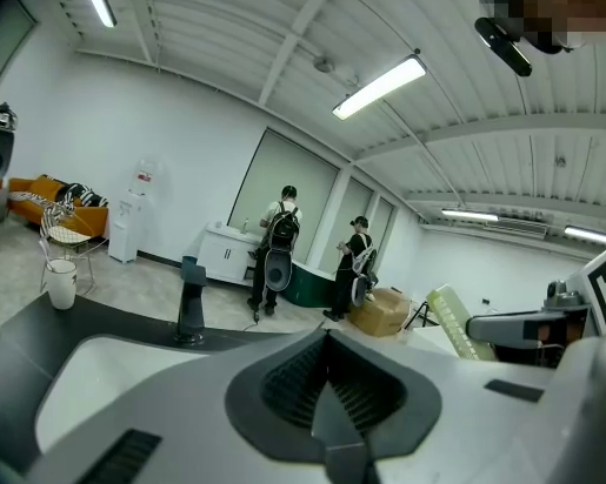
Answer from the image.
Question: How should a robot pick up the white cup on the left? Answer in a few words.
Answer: Grip the sides gently, keeping it upright.

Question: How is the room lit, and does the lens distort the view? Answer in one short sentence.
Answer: Bright ceiling tube lights light the room, and the wide-angle lens bends straight lines.

Question: Is the spot at 458,320 located more distant from the camera compared to the spot at pixel 261,230? (Y/N)
Answer: N

Question: At what distance from the camera does the spot at pixel 310,115 appear? Answer in m. Round it.
Answer: 2.5 m

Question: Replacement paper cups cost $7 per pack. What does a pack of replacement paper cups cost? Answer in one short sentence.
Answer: A pack of replacement paper cups costs $7.

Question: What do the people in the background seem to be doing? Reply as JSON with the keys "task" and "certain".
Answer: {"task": "standing by the counters, possibly working at them while wearing backpack gear", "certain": false}

Question: How far from the camera would you say the spot at pixel 407,180 is? Answer in m. Round it.
Answer: 3.1 m

